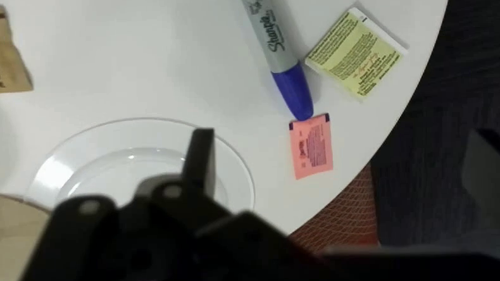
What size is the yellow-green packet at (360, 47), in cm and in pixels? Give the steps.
Real size ≈ 5.4 cm
Edges: (334, 79), (379, 26)
Size in pixels = √((379 - 334)² + (79 - 26)²) = 70 px
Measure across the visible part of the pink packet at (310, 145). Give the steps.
Real size ≈ 3.7 cm
Edges: (290, 149), (331, 143)
Size in pixels = √((331 - 290)² + (149 - 143)²) = 41 px
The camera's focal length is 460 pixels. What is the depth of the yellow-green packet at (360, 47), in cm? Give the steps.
Depth = focal length · real size / size in pixels = 460 · 5.4 / 70 = 35.5 cm
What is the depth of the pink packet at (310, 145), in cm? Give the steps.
Depth = focal length · real size / size in pixels = 460 · 3.7 / 41 = 41.5 cm
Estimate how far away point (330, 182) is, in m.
0.437
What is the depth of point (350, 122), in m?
0.405
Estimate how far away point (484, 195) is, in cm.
14.6
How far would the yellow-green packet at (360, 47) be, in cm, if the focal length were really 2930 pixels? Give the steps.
Depth = focal length · real size / size in pixels = 2930 · 5.4 / 70 = 226.0 cm
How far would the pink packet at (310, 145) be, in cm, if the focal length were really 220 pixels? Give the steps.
Depth = focal length · real size / size in pixels = 220 · 3.7 / 41 = 19.9 cm
